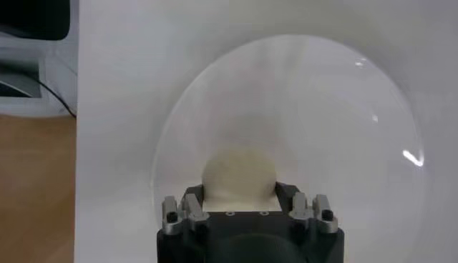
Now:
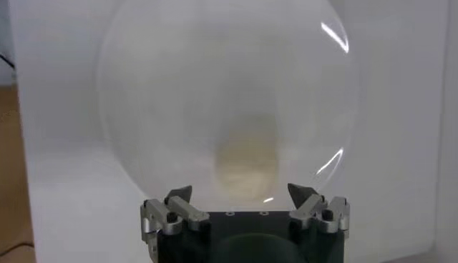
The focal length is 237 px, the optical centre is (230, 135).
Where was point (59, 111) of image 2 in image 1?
[112, 192]
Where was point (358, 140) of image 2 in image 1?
[420, 226]
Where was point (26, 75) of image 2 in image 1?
[86, 156]
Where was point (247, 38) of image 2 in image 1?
[304, 119]
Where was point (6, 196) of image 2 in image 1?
[41, 220]
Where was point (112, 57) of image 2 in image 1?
[169, 142]
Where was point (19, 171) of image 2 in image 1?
[55, 197]
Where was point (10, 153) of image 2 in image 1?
[49, 179]
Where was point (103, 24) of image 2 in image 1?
[161, 106]
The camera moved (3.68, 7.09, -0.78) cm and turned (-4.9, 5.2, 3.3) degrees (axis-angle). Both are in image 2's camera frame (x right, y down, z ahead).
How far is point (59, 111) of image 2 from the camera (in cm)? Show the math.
Same point in image 1: (112, 192)
Lens distortion: small
Without the rotation = (112, 192) rotated by (4.9, -5.2, -3.3) degrees = (89, 181)
Disparity in y = 181 - 111 = 70 px
Pixels from centre = 181 - 135 = 46 px
Depth = (focal length · move down - pixels from centre · move ahead) / disparity = (237 · 7.09 - 46 · (-0.78)) / 70 = (1680.33 - (-35.88)) / 70 = 1716.21 / 70 = 24.5 cm
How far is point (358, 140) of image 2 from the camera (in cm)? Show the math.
Same point in image 1: (420, 226)
Lens distortion: small
Without the rotation = (420, 226) rotated by (4.9, -5.2, -3.3) degrees = (387, 189)
Disparity in y = 189 - 140 = 49 px
Pixels from centre = 189 - 135 = 54 px
Depth = (focal length · move down - pixels from centre · move ahead) / disparity = (237 · 7.09 - 54 · (-0.78)) / 49 = (1680.33 - (-42.12)) / 49 = 1722.45 / 49 = 35.2 cm
